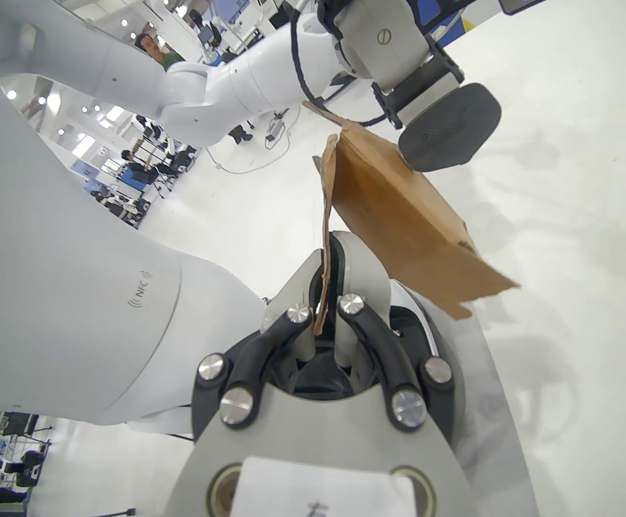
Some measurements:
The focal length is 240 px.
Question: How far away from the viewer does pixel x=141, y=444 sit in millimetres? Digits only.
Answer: 1588

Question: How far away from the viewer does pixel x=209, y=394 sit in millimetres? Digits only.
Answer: 67

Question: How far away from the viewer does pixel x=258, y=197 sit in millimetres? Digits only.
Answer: 2069

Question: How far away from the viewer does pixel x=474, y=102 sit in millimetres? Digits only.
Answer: 130

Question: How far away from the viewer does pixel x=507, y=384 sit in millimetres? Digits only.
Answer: 210

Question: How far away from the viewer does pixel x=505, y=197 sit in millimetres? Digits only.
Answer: 286

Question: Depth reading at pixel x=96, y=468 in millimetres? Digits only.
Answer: 1725

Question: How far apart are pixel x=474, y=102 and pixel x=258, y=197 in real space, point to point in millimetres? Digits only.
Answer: 2058

